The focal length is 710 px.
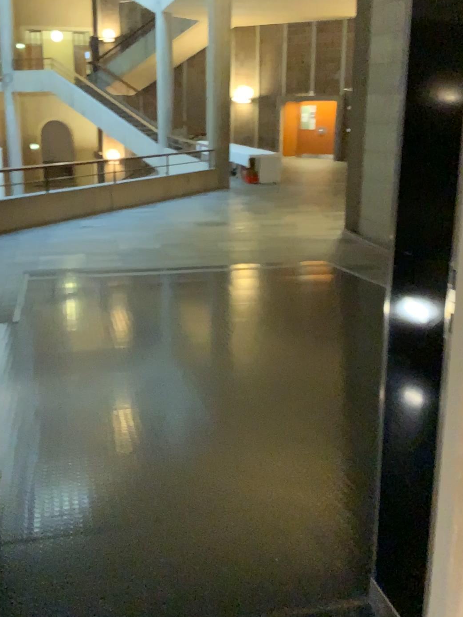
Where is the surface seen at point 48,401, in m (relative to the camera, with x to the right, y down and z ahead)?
(-1.00, 0.51, 3.90)

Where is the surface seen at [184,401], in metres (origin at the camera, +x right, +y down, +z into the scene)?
(-0.25, 0.50, 3.82)

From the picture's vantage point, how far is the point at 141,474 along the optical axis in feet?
9.93

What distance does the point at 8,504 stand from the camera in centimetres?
280

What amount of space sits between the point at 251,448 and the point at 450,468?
66.5 inches

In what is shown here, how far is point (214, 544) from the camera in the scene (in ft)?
8.22

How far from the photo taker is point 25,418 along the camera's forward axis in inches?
145

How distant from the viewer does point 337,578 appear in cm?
230

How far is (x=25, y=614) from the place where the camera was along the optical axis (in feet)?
7.03

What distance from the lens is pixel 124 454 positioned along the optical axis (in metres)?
3.22

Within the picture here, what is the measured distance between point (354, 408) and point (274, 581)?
4.96ft

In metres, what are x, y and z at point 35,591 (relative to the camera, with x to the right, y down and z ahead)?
(-0.61, 0.88, 2.25)

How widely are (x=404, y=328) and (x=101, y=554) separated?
4.38ft

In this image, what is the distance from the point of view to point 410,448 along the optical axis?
1.86m

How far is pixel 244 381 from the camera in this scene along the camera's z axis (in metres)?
4.03
